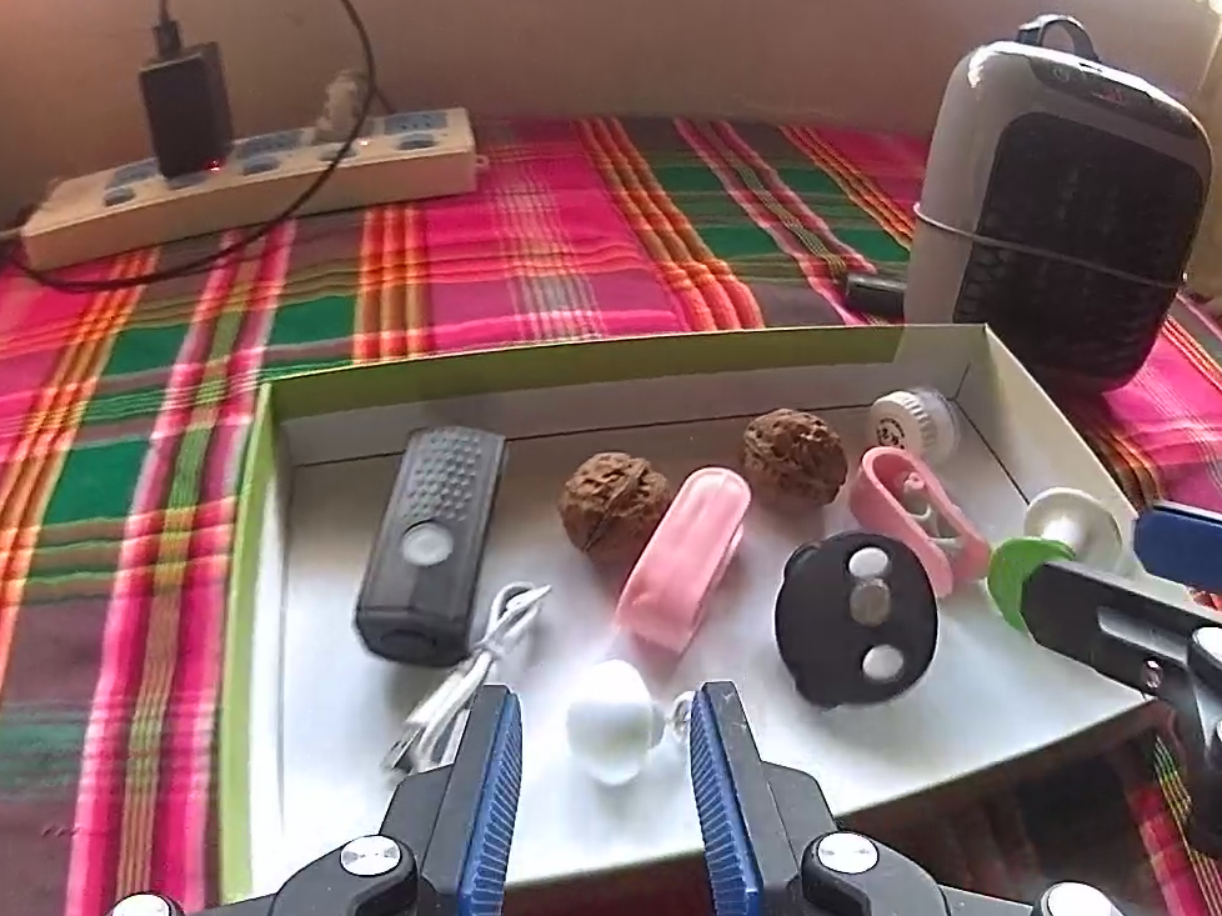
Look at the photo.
**Question:** From the camera's view, does putting your hand on the left side of the black remote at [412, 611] and pushing move the black remote toward the pink clip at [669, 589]?
Options: no | yes
**Answer:** yes

**Question:** If the camera turned toward the black remote and badly overshot, from which edge of the view would the black remote leave, left or right?
Options: left | right
**Answer:** right

